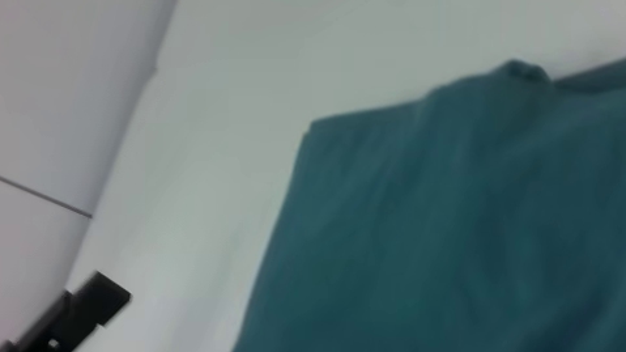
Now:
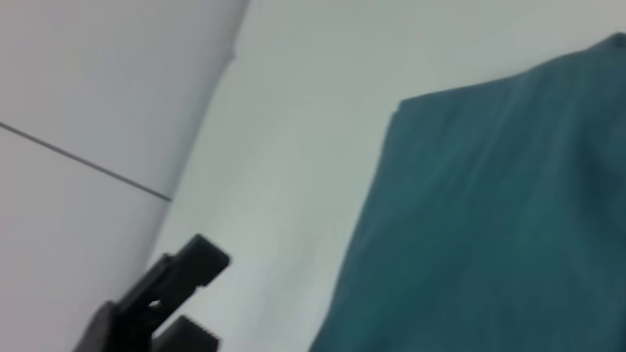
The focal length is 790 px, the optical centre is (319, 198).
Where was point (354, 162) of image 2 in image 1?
[271, 180]
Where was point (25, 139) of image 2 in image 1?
out of view
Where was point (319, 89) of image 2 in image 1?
[238, 106]
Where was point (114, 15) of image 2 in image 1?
[31, 27]
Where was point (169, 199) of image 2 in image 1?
[89, 215]
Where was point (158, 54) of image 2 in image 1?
[78, 67]
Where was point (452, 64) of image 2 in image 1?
[364, 84]
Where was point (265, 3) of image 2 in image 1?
[188, 17]
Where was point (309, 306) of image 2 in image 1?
[224, 325]
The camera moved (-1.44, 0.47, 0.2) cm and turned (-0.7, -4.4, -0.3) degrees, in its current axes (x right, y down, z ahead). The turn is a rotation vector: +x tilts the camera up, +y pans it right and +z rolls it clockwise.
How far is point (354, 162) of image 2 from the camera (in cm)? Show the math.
In image 1: (271, 180)
Lens distortion: small
Corrected for the turn = (271, 180) rotated by (0.7, 4.4, 0.3) degrees = (332, 170)
Shift in x = 332 − 354 = -22 px
Pixels from centre = 332 − 319 = 13 px
Depth = (focal length × move right − pixels from centre × move ahead) ÷ shift = (790 × (-1.44) − 13 × 0.2) ÷ (-22) = (-1137.6 − 2.6) ÷ (-22) = -1140.2 ÷ (-22) = 51.8 cm
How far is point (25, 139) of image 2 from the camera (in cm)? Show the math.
In image 1: out of view, so can't triangulate
Estimated depth ≈ 75.1 cm
